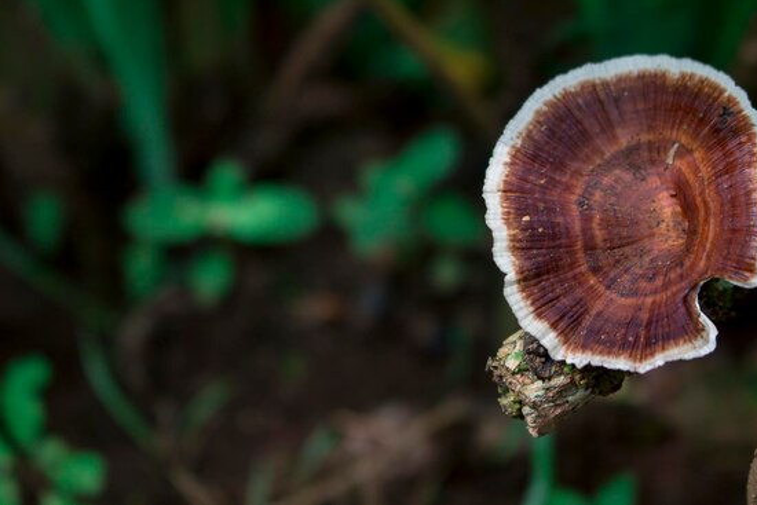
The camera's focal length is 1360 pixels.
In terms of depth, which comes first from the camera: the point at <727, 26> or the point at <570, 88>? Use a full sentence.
Looking at the point at <727, 26> and the point at <570, 88>, what sits nearer the lens is the point at <570, 88>.

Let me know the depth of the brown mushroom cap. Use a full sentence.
The distance between the lens and the brown mushroom cap is 30.7 cm.

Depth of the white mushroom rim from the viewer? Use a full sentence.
The camera sees the white mushroom rim at a depth of 30.4 cm.

